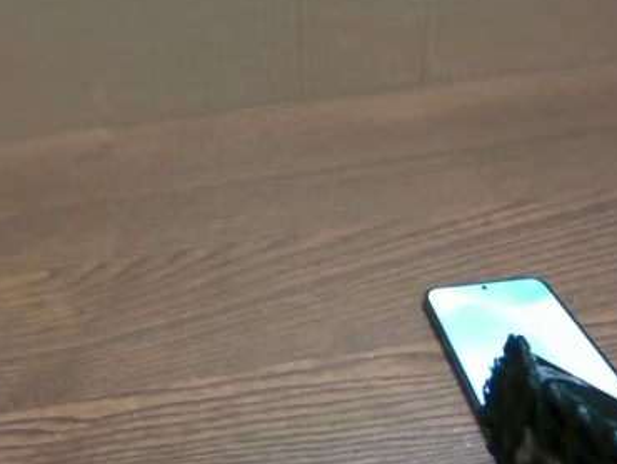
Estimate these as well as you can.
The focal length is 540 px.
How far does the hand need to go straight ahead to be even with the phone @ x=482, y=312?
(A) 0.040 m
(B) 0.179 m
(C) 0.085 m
B
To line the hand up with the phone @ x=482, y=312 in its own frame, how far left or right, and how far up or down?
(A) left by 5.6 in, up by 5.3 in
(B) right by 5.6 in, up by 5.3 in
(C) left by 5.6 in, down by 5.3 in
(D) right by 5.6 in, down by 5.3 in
D
